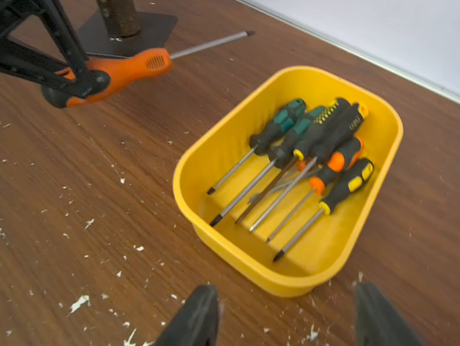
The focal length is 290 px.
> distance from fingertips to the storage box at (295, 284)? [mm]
130
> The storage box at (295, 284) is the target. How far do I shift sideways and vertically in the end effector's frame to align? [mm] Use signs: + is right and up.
[9, -99]
